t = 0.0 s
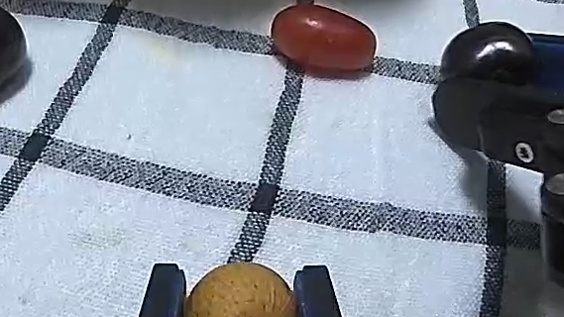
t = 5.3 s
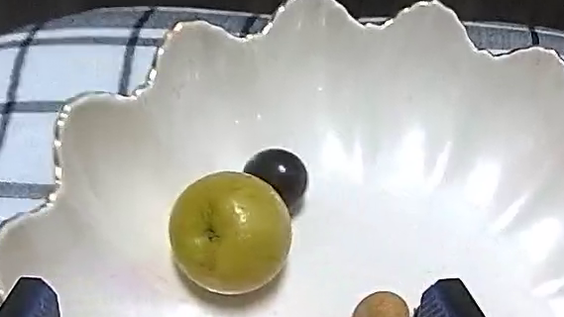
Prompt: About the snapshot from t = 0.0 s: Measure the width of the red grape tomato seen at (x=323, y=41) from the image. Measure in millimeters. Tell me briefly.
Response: 19 mm

